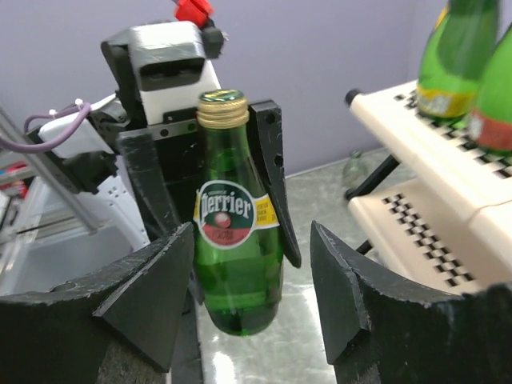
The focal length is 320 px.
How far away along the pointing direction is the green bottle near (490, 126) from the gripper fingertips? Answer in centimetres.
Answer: Approx. 16.1cm.
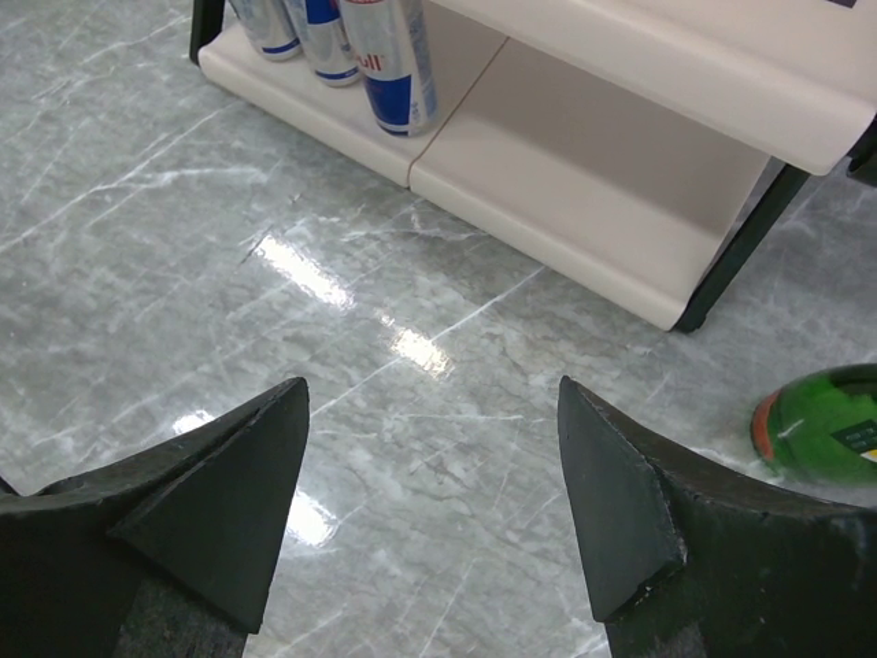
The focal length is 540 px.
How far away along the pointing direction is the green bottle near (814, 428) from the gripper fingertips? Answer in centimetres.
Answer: Approx. 6.6cm.
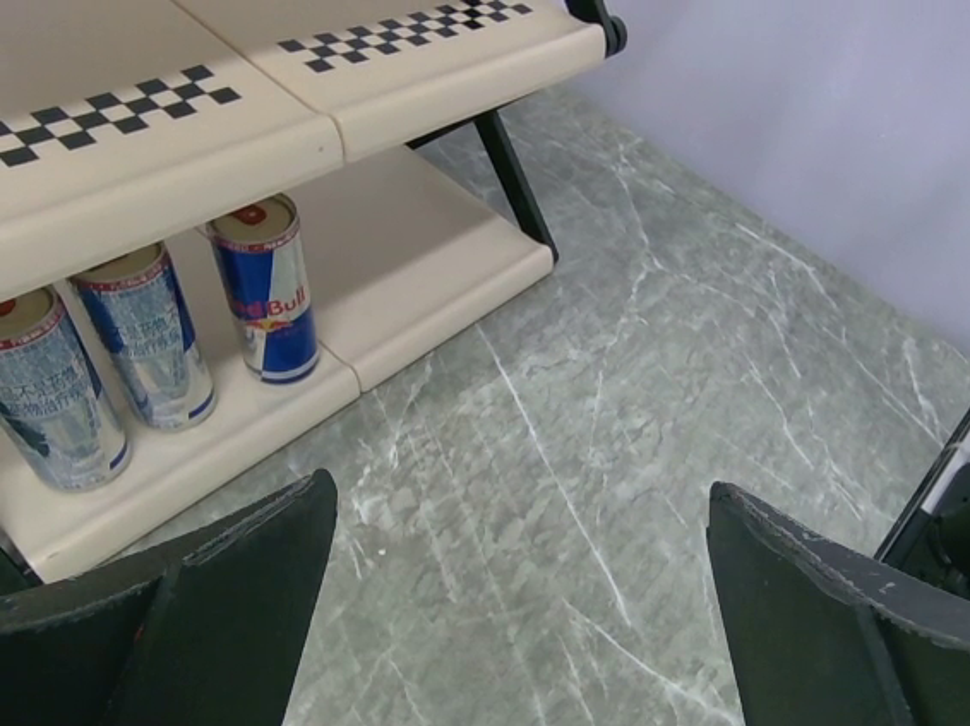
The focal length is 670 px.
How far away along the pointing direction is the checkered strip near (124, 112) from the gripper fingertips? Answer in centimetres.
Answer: Approx. 23.2cm.
